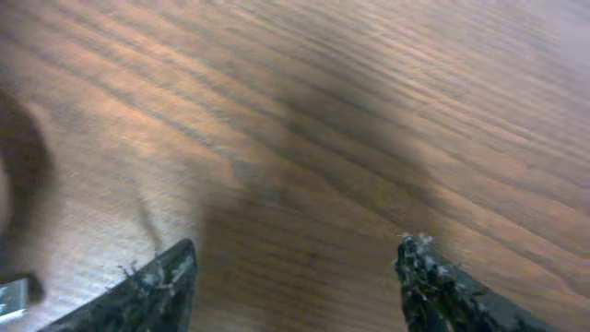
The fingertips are 3.5 centimeters off the table.
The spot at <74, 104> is 0.0 centimeters above the table.
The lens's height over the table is 13.4 centimeters.
